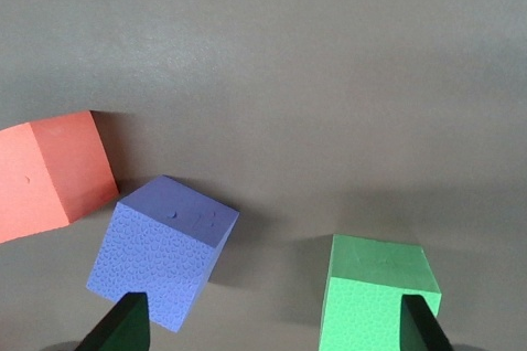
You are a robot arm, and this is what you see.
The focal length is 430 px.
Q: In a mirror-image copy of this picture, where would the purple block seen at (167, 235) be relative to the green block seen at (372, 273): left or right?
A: right
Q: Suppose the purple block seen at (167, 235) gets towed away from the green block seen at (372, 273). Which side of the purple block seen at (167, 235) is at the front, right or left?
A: left
